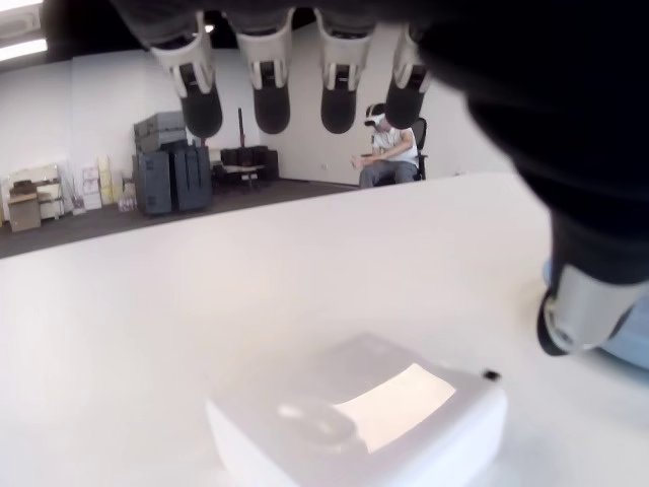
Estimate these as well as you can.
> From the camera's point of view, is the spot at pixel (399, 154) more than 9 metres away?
no
